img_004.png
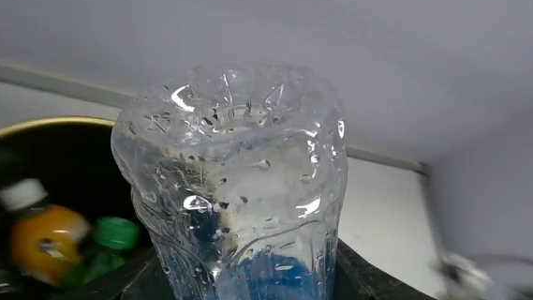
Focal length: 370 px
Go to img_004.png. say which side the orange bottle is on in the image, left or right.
left
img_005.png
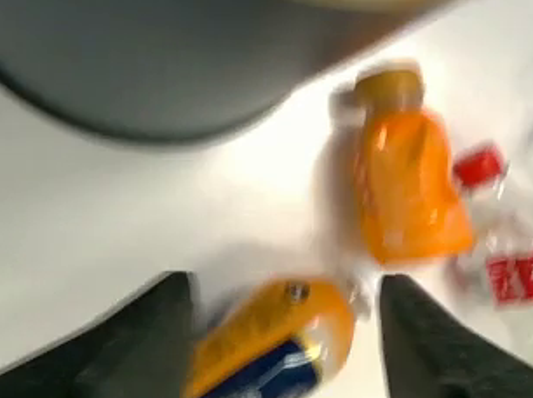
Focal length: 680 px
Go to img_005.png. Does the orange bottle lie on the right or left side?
right
